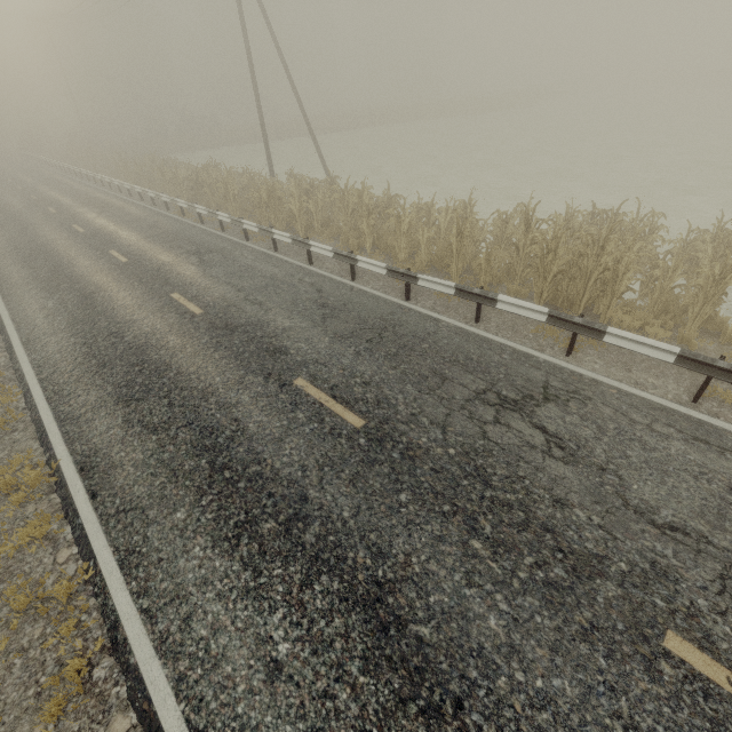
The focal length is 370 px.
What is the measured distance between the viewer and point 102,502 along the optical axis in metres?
5.25

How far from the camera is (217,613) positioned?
3.99 m

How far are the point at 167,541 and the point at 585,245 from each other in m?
9.20

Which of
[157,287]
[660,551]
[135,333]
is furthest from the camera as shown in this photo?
[157,287]

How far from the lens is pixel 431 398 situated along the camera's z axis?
6234mm

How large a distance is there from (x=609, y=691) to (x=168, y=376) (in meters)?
7.80

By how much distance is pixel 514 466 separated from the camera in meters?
5.06

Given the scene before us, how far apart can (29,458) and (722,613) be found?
376 inches

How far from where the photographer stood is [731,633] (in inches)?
136

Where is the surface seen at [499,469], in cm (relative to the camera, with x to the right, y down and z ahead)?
(183, 142, 503)

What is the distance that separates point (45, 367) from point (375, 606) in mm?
8723

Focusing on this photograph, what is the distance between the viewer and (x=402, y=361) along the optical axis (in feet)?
23.3

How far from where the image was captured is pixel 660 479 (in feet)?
15.6

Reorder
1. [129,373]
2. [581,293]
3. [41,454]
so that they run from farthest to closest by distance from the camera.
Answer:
[581,293] > [129,373] > [41,454]

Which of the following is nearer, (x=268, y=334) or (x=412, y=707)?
(x=412, y=707)

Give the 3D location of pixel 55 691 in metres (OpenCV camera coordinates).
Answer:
(-3.17, 3.32, 3.74)

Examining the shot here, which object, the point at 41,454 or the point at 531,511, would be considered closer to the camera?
the point at 531,511

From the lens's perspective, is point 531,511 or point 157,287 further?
point 157,287
